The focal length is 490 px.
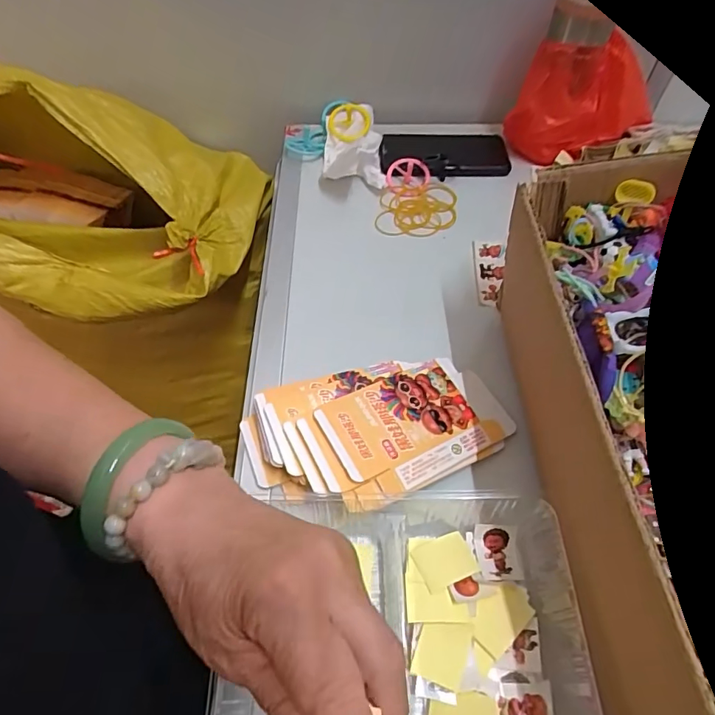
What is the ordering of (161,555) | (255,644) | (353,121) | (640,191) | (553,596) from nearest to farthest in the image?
1. (255,644)
2. (161,555)
3. (553,596)
4. (640,191)
5. (353,121)

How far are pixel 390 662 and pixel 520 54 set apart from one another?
2.191 feet

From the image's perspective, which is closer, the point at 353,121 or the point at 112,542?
the point at 112,542

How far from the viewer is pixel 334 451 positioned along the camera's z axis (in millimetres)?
342

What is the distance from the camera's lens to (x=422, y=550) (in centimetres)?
33.4

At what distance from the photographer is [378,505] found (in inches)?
13.14

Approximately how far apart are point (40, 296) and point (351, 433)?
0.405 meters

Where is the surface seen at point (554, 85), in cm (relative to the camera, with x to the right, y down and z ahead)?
(21.1, -29.1, 52.0)

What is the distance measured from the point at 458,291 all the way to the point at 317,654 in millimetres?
375

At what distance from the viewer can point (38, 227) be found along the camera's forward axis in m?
0.619

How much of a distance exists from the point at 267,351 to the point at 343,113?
326 mm

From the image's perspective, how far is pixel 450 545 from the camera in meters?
0.335

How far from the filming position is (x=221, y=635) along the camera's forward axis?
0.185 metres

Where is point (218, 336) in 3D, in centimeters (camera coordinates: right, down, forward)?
(-21.4, -3.2, 74.8)

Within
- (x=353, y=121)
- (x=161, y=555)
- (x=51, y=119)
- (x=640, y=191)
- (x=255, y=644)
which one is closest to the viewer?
(x=255, y=644)

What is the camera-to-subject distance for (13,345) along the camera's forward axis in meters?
0.294

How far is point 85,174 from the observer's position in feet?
2.386

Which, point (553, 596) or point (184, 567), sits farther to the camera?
point (553, 596)

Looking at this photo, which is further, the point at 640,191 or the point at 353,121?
the point at 353,121

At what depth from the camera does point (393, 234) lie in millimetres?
531

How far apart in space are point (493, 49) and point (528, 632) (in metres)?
0.587

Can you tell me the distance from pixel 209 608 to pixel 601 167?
0.366 m

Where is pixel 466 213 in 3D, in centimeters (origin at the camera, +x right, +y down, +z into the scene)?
(12.3, -16.1, 54.5)
